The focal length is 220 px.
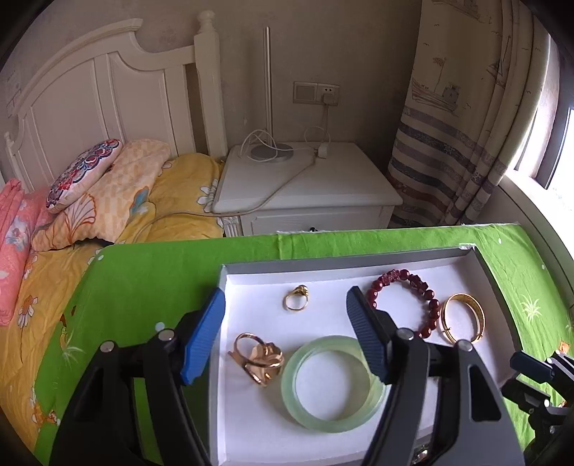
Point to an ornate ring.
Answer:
(258, 362)

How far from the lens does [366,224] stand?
0.619 meters

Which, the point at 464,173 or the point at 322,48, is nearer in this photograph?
the point at 464,173

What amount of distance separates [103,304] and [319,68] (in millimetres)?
875

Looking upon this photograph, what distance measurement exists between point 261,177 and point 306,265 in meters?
0.476

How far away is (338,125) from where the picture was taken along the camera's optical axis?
0.785 m

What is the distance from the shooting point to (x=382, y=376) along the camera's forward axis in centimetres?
6.4

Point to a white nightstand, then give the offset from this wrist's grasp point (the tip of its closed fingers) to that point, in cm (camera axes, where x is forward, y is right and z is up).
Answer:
(305,182), offset (46.9, 5.3, 18.4)

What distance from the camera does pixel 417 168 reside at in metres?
0.564

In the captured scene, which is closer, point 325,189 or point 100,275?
point 100,275

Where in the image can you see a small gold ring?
(295, 303)

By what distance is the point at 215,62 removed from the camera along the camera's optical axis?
1.741ft

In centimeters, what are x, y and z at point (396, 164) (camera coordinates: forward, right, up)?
(62.1, 35.3, 23.2)

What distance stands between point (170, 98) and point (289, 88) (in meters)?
0.434

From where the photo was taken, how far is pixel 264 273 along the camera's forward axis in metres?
0.195

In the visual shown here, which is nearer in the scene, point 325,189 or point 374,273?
point 374,273

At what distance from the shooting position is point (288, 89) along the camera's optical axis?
0.674m

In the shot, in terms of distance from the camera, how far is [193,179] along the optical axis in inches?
24.74

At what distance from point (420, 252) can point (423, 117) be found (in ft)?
1.754

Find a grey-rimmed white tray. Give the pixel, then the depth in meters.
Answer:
(344, 259), 0.192 meters

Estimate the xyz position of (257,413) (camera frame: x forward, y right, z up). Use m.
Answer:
(0.122, -0.021, -0.130)
